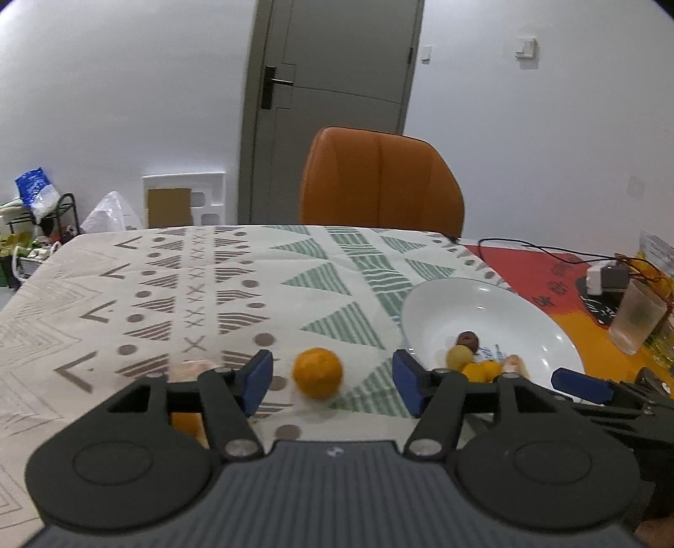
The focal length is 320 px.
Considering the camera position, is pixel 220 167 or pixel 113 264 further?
pixel 220 167

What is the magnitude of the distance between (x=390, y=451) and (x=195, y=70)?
170.6cm

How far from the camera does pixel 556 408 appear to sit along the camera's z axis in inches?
2.65

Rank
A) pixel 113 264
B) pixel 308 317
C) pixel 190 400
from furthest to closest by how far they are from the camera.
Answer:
pixel 113 264, pixel 308 317, pixel 190 400

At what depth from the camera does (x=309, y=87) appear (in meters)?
1.390

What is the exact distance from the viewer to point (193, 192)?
1489 millimetres

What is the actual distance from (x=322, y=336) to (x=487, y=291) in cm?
20.7

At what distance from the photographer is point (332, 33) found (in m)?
1.251

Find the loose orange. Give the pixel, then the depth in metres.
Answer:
(318, 377), 0.223 metres

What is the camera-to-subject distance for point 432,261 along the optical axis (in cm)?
46.2

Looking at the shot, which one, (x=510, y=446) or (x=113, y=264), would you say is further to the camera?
(x=113, y=264)

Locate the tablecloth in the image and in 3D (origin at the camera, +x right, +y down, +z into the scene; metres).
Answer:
(127, 295), at (-0.231, 0.016, 0.293)

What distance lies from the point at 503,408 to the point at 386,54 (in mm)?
1836

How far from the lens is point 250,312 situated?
29.7 centimetres

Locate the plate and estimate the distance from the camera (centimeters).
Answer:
(527, 308), 32.6 centimeters

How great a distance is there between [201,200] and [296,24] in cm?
106.3

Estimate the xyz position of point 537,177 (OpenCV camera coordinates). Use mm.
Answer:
(675, -347, 846)

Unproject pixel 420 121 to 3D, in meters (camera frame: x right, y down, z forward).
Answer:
(0.455, -0.852, 1.473)

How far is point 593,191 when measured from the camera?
25.06 inches

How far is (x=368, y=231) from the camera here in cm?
53.3
